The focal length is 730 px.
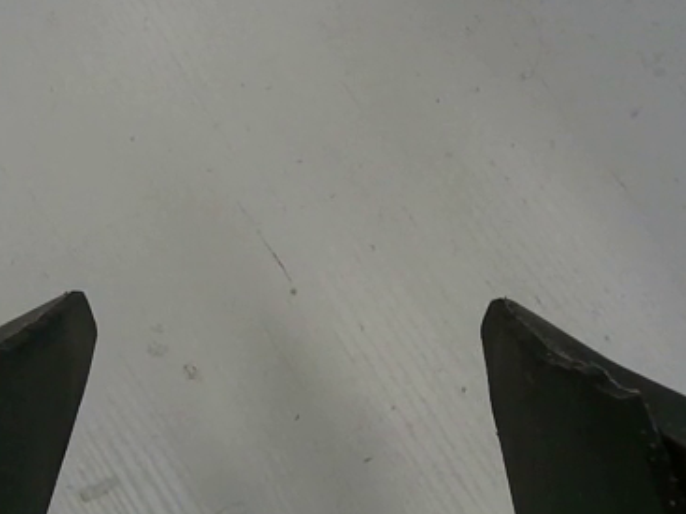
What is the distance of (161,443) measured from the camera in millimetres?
261

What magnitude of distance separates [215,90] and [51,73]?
6.8 centimetres

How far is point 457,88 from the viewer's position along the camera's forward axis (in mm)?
300

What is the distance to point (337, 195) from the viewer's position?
0.942 ft

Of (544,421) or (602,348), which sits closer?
(544,421)

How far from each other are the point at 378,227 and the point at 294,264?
3.6cm

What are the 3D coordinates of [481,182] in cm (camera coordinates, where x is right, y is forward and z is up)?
(5.4, 29.1, 3.0)

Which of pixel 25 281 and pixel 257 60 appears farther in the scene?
pixel 257 60

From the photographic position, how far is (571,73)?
0.305 metres

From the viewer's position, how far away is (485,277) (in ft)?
0.925

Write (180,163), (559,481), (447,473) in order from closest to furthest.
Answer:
(559,481) → (447,473) → (180,163)

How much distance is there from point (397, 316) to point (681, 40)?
0.562ft

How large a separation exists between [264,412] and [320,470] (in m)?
0.029

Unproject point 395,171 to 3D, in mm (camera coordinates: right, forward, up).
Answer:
(21, 291, 34)

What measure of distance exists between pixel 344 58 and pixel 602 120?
0.108 metres

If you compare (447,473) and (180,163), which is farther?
(180,163)

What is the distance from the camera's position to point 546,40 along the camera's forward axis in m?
0.308

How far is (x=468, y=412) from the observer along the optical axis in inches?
10.62

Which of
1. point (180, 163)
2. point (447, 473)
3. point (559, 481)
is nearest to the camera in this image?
point (559, 481)

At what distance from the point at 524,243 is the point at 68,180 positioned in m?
0.180

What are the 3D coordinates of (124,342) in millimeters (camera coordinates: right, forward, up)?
(-81, 269, -32)

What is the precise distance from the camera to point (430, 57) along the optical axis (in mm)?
303

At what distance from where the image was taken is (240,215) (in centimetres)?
28.3
